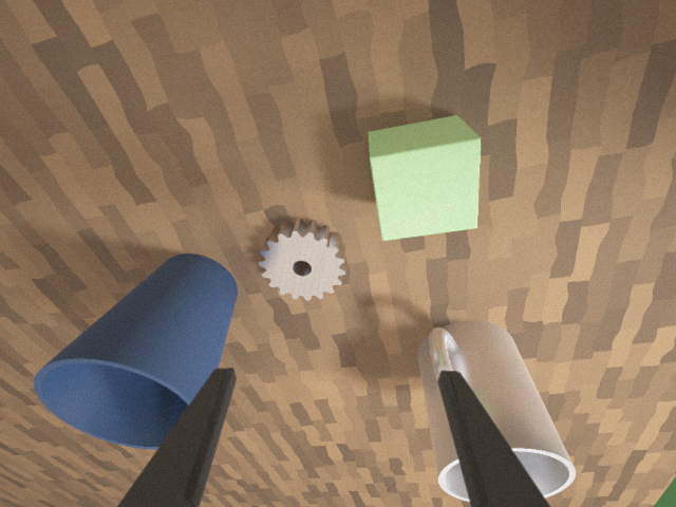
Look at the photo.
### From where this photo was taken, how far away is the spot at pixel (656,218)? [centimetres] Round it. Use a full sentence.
The spot at pixel (656,218) lies at roughly 19 centimetres from the camera.

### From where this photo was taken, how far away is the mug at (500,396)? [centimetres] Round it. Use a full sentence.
The mug at (500,396) lies at roughly 19 centimetres from the camera.

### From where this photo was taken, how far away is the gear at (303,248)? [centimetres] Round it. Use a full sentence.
The gear at (303,248) lies at roughly 19 centimetres from the camera.

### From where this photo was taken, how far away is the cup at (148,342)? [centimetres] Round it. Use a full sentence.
The cup at (148,342) lies at roughly 15 centimetres from the camera.

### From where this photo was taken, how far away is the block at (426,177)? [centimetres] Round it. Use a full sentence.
The block at (426,177) lies at roughly 14 centimetres from the camera.

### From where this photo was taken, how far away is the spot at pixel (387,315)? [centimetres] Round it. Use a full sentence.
The spot at pixel (387,315) lies at roughly 24 centimetres from the camera.

